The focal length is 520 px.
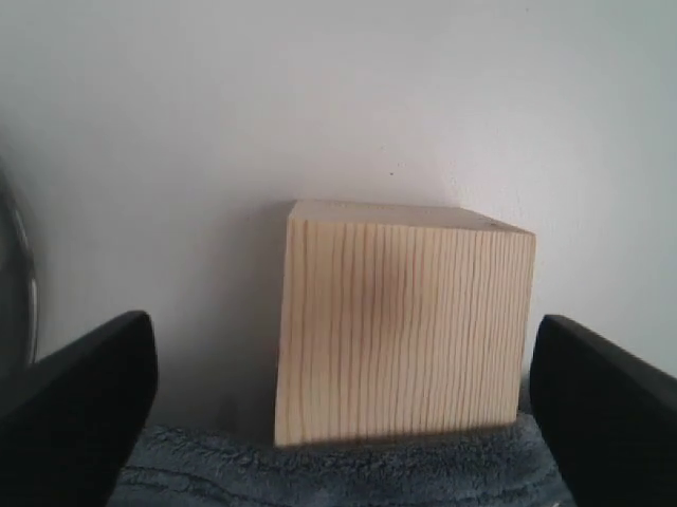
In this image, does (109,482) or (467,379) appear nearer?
(109,482)

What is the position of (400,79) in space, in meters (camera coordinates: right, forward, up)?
(0.028, 0.236, 0.069)

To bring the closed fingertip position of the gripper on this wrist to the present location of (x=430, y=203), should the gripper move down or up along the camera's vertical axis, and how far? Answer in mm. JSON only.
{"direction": "up", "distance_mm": 47}

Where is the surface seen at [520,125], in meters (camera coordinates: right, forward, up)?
(0.084, 0.241, 0.049)

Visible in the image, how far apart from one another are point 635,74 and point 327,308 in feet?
0.612

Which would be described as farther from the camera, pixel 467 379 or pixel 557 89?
pixel 557 89

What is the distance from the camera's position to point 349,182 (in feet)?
0.787

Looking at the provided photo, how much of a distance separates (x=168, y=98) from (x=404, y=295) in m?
0.142

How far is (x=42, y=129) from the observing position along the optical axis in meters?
0.230

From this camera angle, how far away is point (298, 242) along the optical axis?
0.159m

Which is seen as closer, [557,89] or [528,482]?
[528,482]

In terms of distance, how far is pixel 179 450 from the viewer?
0.188 meters

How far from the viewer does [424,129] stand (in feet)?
0.784

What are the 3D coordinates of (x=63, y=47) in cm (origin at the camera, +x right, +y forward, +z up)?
(-11.8, 22.8, 8.0)

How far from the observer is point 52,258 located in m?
0.234

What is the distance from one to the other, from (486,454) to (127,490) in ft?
0.441

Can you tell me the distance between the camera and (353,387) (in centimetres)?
16.6

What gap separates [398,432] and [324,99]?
0.144 meters

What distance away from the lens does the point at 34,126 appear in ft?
0.752

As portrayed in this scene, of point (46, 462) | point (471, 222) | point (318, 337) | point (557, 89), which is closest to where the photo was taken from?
point (46, 462)

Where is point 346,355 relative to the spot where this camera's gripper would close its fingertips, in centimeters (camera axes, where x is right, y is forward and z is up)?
(0.1, 4.4, -0.5)

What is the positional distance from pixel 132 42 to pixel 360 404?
179mm

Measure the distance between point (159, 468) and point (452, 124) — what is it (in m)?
0.186

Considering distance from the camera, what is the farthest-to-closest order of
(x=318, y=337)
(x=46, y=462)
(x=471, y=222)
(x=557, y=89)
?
(x=557, y=89)
(x=471, y=222)
(x=318, y=337)
(x=46, y=462)

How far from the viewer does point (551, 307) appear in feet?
0.824

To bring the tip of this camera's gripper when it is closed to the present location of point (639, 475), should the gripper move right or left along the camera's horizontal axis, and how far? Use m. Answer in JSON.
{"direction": "right", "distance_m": 0.045}

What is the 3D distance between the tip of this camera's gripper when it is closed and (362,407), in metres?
0.052
